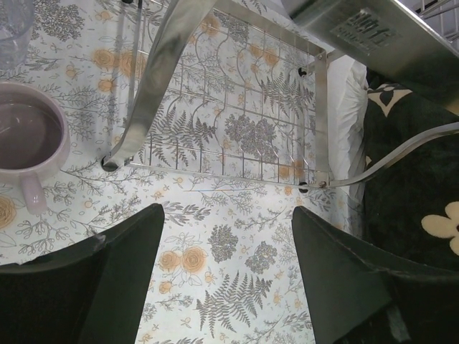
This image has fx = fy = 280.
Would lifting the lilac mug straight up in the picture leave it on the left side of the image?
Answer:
yes
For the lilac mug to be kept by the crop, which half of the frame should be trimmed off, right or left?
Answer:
right
